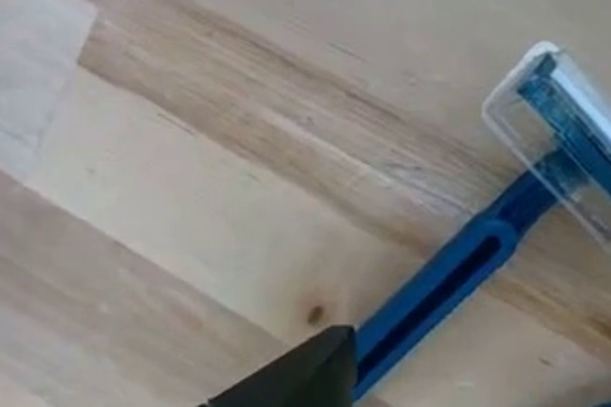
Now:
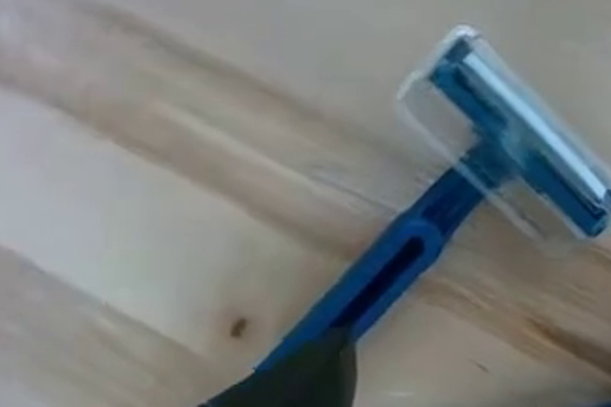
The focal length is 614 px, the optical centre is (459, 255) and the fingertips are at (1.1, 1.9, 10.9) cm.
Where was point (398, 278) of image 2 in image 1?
[472, 275]
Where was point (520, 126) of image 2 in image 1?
[597, 137]
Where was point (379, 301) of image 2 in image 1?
[453, 296]
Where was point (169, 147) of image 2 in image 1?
[257, 143]
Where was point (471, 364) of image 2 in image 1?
[535, 358]
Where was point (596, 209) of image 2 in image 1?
out of view
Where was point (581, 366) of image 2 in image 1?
out of view
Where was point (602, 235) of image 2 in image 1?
out of view
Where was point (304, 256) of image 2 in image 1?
[381, 250]
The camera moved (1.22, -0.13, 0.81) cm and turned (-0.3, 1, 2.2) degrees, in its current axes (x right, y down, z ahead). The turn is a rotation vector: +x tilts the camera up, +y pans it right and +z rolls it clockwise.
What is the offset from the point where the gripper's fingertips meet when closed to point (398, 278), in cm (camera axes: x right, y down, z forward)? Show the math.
Match in image 1: (472, 275)
Lens distortion: small
Without the rotation = (472, 275) rotated by (0.3, -1, -2.2) degrees = (462, 271)
Parallax in x = 462 - 398 = 64 px
Pixels from centre = 462 - 459 = 3 px
Depth = (focal length * move right - pixels from centre * move ahead) / parallax = (614 * 1.22 - 3 * 0.81) / 64 = (749.08 - 2.43) / 64 = 746.65 / 64 = 11.7 cm
Right of the camera = (x - centre x) * depth / focal length = (398 - 459) * 11.7 / 614 = -1.2 cm
Down from the camera = (y - centre y) * depth / focal length = (278 - 255) * 11.7 / 614 = 0.4 cm
From the fingertips = (right, down, depth) - fingertips = (-1.2, 0.4, 11.7) - (1.1, 1.9, 10.9) = (-2.3, -1.5, 0.8) cm
Between the fingers? maybe
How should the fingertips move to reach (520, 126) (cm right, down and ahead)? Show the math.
Match in image 1: (597, 137)
Lens distortion: small
Without the rotation = (597, 137) rotated by (0.3, -1, -2.2) degrees = (581, 129)
Parallax in x = 581 - 520 = 61 px
Pixels from centre = 581 - 459 = 122 px
Depth = (focal length * move right - pixels from centre * move ahead) / parallax = (614 * 1.22 - 122 * 0.81) / 61 = (749.08 - 98.82) / 61 = 650.26 / 61 = 10.7 cm
Right of the camera = (x - centre x) * depth / focal length = (520 - 459) * 10.7 / 614 = 1.1 cm
Down from the camera = (y - centre y) * depth / focal length = (126 - 255) * 10.7 / 614 = -2.2 cm
From the fingertips = (right, down, depth) - fingertips = (1.1, -2.2, 10.7) - (1.1, 1.9, 10.9) = (0.0, -4.1, -0.2) cm
Between the fingers? no
